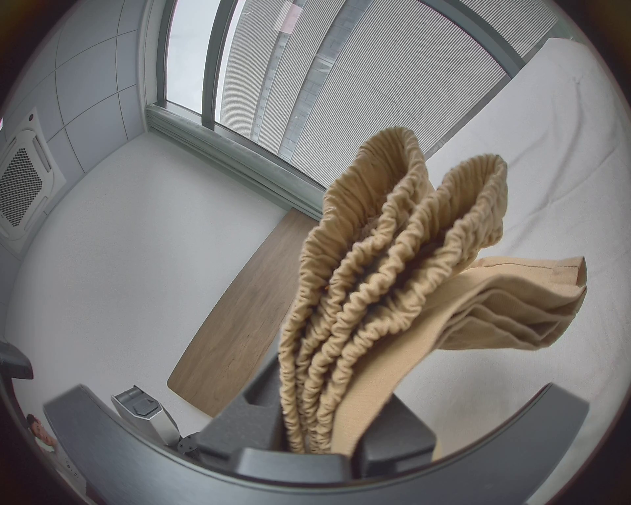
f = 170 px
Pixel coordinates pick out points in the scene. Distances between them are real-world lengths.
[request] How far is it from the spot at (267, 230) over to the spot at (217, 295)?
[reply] 57.7 cm
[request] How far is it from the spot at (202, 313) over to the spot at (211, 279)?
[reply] 21.1 cm
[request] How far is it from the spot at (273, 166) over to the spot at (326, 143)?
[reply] 40.9 cm
